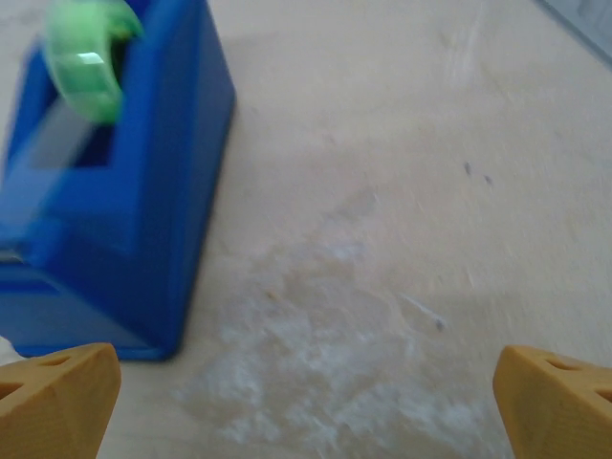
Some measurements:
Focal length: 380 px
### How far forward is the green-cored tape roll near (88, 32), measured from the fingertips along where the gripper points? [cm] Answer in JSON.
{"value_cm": 6.8}

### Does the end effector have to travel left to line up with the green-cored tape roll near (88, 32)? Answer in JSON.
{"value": true}

